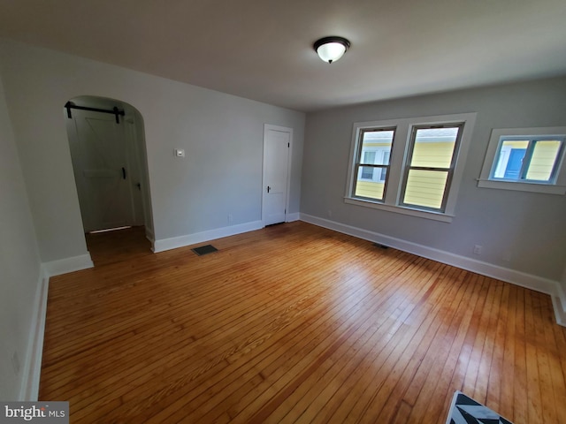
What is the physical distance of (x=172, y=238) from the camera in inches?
141

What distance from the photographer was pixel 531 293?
276 cm

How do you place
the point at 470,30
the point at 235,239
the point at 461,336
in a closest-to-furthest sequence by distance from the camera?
the point at 470,30 < the point at 461,336 < the point at 235,239

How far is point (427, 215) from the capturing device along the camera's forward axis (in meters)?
3.61

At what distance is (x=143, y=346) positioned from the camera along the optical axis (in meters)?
1.77

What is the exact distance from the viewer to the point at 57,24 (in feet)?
6.10

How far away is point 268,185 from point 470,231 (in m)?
3.57

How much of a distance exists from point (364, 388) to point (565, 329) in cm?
233

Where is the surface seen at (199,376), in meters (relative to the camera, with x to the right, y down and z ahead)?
(-0.59, 1.17, 1.55)

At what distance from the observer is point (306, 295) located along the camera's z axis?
2525mm

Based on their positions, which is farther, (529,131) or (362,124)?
(362,124)

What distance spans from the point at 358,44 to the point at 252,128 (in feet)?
8.40

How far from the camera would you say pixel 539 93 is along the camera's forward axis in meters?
2.60

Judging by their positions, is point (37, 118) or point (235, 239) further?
point (235, 239)

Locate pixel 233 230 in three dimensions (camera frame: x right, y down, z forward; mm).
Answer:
(-1008, 366, 4402)

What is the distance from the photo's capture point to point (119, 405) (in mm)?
1343

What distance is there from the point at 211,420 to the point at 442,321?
2237 millimetres

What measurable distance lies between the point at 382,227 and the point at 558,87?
2.71m

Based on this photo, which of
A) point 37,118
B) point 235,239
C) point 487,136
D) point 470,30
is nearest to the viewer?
point 470,30

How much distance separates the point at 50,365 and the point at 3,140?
76.3 inches

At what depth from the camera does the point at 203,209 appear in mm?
3891

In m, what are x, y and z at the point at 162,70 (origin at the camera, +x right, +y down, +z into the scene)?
(-1.54, -1.81, 2.78)

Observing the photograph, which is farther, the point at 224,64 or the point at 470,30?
the point at 224,64
